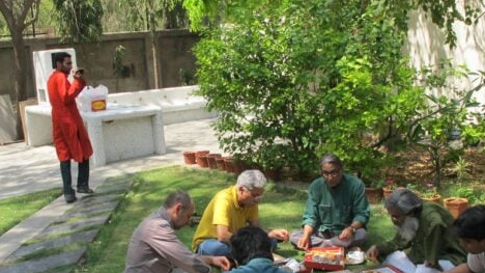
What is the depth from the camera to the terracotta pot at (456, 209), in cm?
671.9
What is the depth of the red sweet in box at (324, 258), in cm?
567.8
